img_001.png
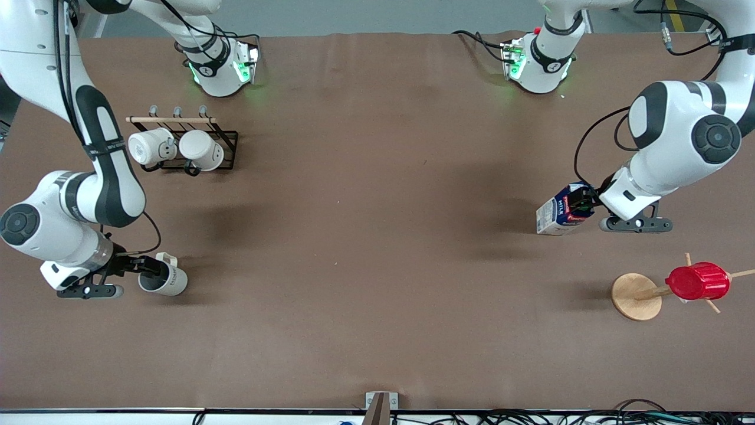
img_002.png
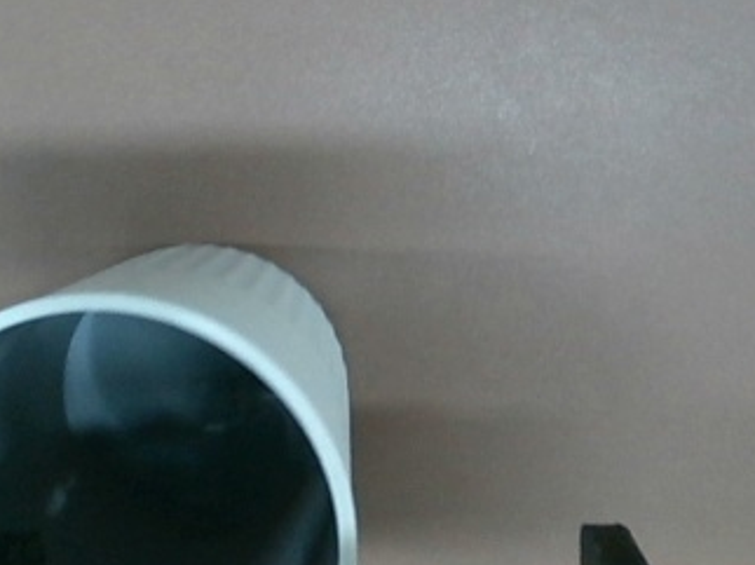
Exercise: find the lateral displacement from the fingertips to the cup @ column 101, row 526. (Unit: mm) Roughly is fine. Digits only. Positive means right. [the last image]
-52
